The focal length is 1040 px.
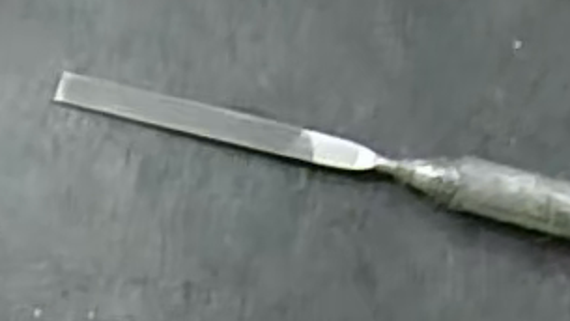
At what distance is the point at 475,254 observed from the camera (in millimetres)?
294

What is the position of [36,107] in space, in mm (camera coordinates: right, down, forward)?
(-73, -16, 316)

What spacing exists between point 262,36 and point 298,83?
0.060 ft

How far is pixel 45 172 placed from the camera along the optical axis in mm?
313

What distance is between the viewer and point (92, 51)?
317 millimetres

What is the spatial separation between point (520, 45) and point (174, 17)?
0.339 feet

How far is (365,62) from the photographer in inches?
12.16

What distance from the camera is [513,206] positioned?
0.282 m

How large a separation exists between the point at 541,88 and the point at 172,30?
11.1 centimetres

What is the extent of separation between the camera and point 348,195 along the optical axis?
301 mm

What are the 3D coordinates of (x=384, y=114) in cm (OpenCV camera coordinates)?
(2.9, -1.3, 30.5)

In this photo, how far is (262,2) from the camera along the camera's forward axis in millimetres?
315

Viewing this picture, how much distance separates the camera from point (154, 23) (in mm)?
317

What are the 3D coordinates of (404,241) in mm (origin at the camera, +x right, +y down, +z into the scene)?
(34, 23, 297)

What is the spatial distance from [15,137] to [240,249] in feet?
0.244

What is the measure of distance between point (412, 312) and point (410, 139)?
0.050 m

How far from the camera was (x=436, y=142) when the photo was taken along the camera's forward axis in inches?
11.87
